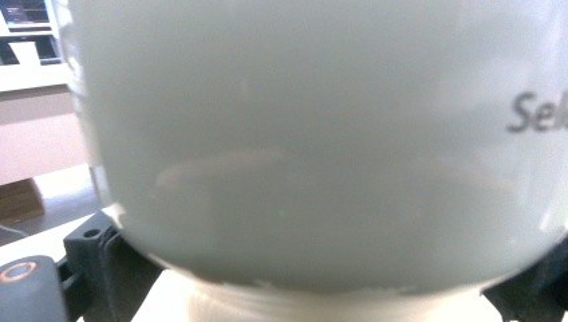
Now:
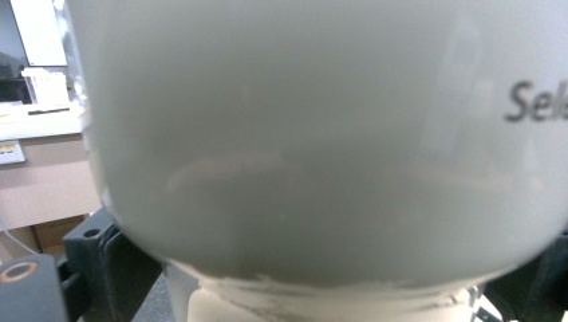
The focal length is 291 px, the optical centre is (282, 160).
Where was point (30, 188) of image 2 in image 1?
out of view
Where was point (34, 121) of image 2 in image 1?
out of view
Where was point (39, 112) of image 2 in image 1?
out of view
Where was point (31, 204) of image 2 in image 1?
out of view
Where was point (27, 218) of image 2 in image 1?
out of view
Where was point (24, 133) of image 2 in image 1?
out of view
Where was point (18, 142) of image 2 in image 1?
out of view
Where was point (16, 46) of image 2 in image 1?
out of view
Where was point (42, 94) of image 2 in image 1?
out of view
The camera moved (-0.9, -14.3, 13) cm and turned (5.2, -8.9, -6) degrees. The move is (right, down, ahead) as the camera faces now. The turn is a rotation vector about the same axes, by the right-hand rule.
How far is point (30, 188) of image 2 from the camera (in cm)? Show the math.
In image 1: out of view, so can't triangulate
Estimated depth ~ 109.2 cm
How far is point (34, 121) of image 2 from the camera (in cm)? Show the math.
In image 1: out of view, so can't triangulate
Estimated depth ~ 102.6 cm
